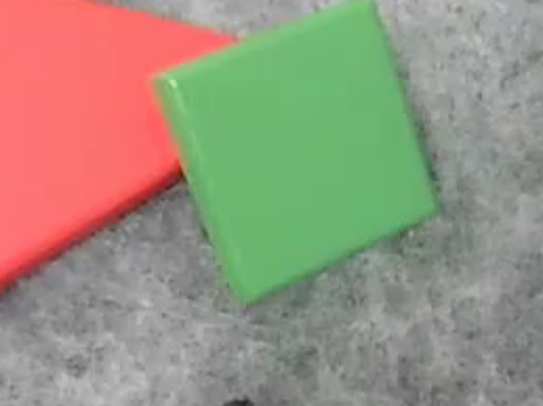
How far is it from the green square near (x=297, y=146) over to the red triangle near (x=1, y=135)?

4.2cm

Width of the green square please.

3.5cm

